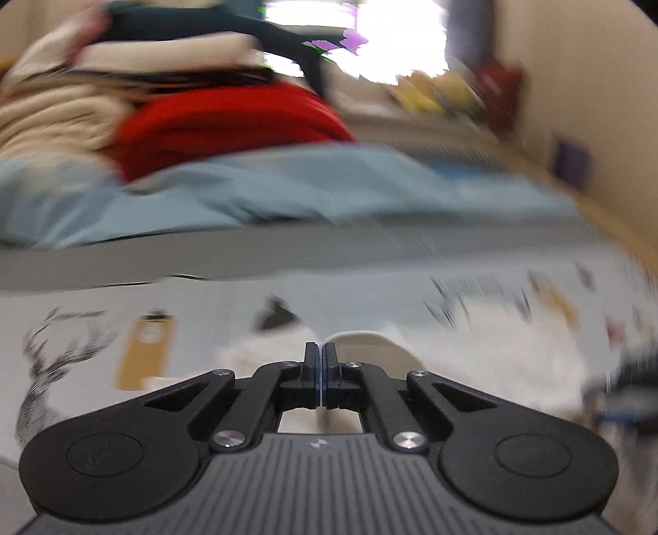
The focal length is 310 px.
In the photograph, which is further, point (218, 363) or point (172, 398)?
point (218, 363)

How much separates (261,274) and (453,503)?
1.193ft

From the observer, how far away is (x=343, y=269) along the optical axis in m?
0.395

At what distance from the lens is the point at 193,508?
4.1cm

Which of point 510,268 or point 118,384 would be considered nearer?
point 118,384

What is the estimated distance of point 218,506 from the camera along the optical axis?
0.142 ft

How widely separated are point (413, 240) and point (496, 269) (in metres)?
0.133

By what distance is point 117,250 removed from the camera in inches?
16.53

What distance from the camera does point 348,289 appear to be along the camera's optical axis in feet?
1.208

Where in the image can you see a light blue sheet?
(287, 193)

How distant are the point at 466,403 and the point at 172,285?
37.7cm

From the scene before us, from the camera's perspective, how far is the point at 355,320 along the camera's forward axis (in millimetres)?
331

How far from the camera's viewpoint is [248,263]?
40.0cm

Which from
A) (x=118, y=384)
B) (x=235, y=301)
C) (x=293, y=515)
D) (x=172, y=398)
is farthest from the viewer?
(x=235, y=301)

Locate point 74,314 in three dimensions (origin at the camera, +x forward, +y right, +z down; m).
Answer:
(0.313, -0.358, 0.027)

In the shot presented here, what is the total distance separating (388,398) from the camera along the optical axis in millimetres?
86

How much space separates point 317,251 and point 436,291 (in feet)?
0.552

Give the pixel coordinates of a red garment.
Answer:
(222, 119)

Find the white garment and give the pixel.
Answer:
(472,350)

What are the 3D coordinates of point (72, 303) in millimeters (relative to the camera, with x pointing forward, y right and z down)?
(327, -378, 13)
